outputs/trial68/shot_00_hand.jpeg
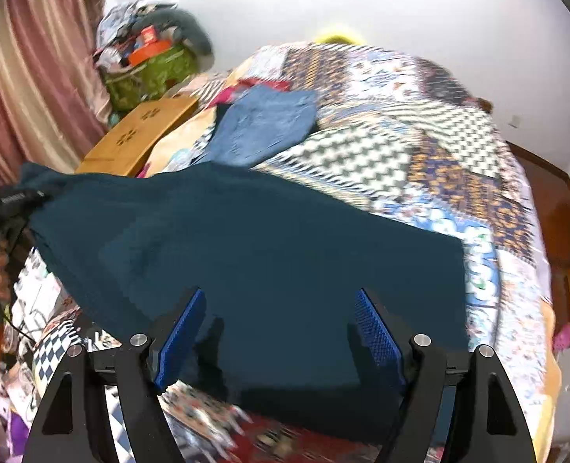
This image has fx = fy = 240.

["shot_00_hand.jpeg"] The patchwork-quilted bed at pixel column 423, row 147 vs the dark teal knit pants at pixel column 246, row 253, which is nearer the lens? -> the dark teal knit pants
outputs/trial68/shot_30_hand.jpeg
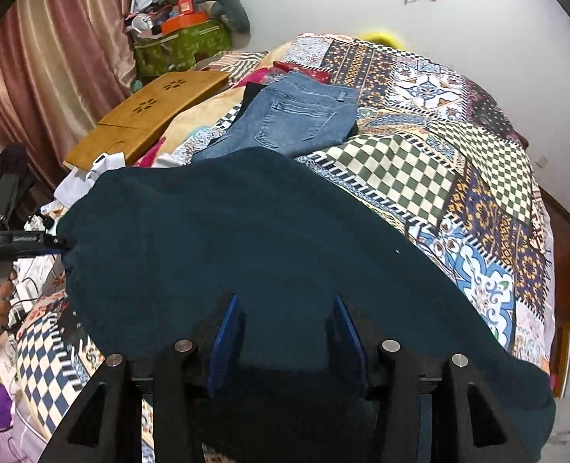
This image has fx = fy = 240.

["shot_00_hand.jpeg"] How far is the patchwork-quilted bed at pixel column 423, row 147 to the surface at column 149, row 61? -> 151.9 cm
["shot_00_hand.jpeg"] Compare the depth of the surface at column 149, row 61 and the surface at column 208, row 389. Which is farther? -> the surface at column 149, row 61
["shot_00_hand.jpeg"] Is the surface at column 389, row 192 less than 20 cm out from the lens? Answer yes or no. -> no
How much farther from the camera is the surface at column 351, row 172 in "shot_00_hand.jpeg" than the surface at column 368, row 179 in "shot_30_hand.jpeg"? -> 4.6 cm
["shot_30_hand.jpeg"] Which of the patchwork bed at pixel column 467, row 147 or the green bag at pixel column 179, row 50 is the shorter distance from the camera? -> the patchwork bed
